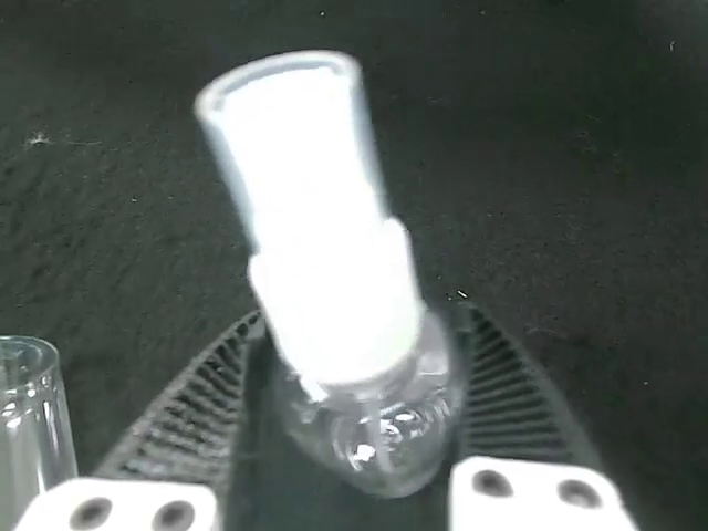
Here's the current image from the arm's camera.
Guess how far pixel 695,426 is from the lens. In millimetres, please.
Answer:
172 millimetres.
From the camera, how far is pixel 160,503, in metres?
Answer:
0.075 metres.
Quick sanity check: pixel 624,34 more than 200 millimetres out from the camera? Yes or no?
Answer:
Yes.
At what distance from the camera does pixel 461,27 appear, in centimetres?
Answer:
28.2 centimetres.
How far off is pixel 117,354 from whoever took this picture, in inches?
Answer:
8.1 inches.
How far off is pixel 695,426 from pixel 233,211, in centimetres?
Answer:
20.1 centimetres.
